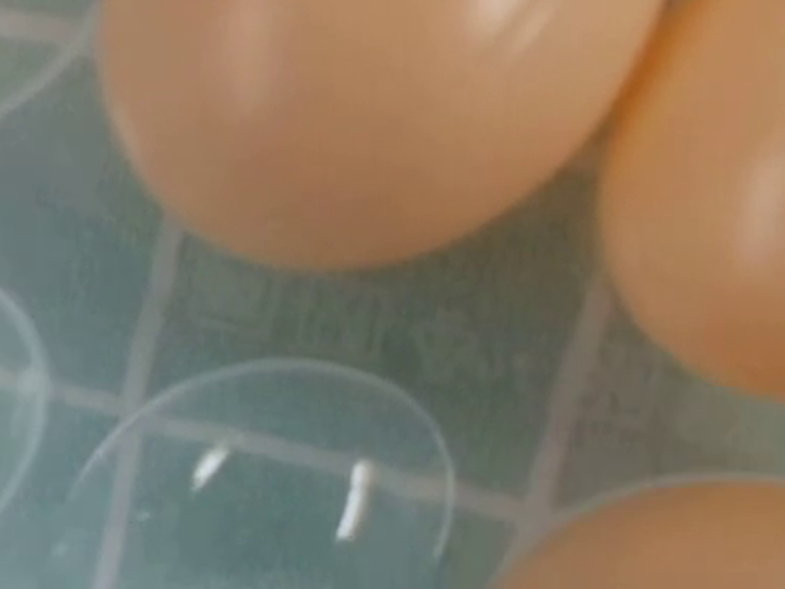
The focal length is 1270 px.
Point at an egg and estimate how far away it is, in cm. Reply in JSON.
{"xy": [330, 106], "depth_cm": 10.7}
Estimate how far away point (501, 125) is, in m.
0.107
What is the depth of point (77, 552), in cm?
16.1
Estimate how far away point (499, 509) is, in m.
0.149
